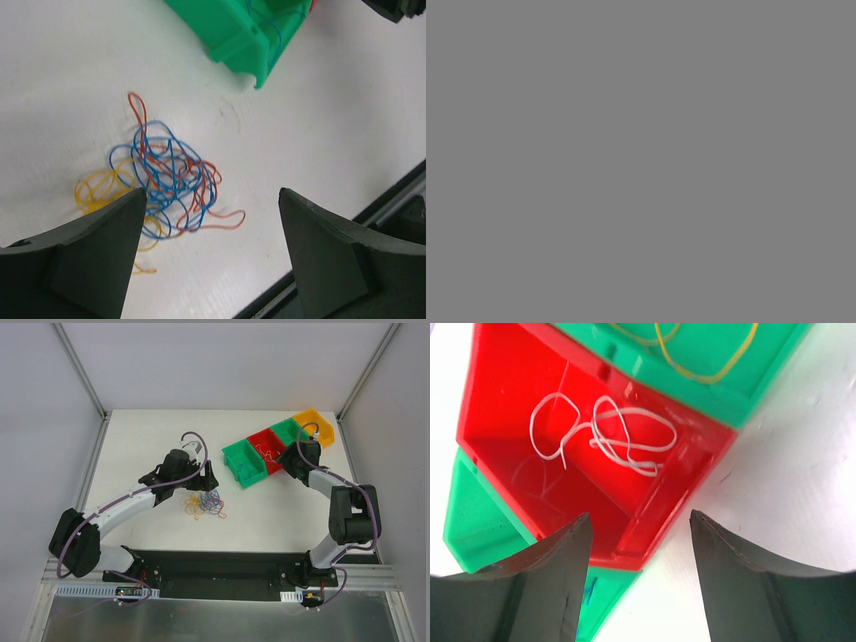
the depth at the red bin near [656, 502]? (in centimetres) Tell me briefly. The distance from the camera to the red bin near [656, 502] is 15.6 cm.
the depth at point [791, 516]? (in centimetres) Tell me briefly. The distance from the camera to point [791, 516] is 15.7 cm.
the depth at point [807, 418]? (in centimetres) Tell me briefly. The distance from the camera to point [807, 418] is 14.5 cm.
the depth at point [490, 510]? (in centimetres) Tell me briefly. The distance from the camera to point [490, 510] is 25.2 cm.
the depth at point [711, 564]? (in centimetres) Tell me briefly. The distance from the camera to point [711, 564] is 10.6 cm.
